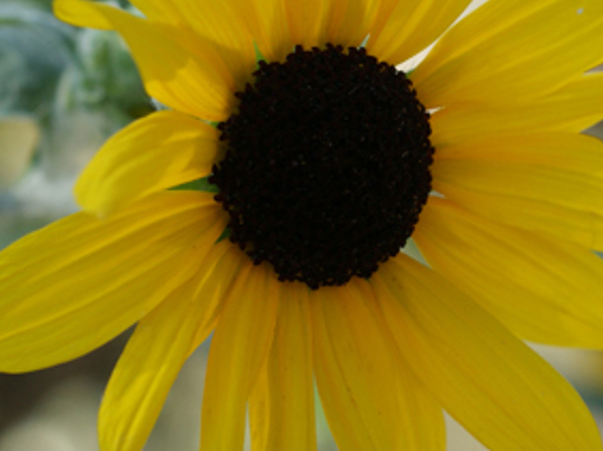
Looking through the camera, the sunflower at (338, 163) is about 19 cm away.
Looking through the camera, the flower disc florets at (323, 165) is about 19 cm away.
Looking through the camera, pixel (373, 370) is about 19 cm away.
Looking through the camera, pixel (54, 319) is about 17 cm away.
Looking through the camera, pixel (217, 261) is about 18 cm away.
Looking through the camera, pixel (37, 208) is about 21 cm away.
